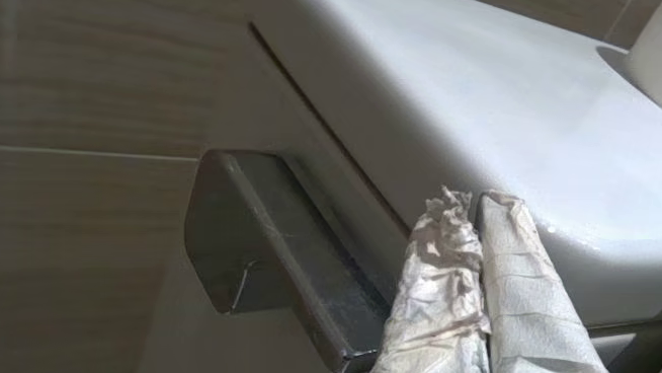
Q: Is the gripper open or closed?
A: The gripper is closed, with its two wrapped fingers together.
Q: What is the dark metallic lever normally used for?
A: It is normally pushed to flush a toilet.
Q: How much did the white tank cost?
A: Can't tell from the photo.
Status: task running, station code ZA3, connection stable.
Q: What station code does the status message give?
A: ZA3
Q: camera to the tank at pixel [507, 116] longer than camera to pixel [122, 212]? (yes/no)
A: No.
